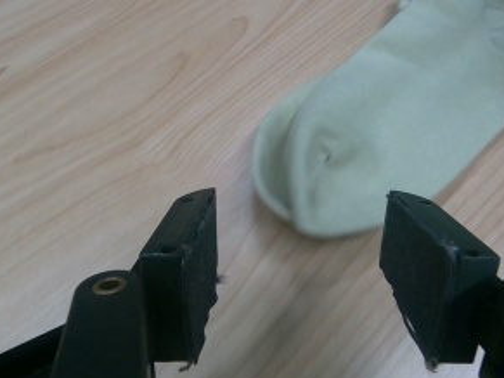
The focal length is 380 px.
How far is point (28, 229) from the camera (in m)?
0.157
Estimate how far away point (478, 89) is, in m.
0.185
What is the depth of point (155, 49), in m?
0.205
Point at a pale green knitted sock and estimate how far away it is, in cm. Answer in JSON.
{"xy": [380, 130], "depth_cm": 17.1}
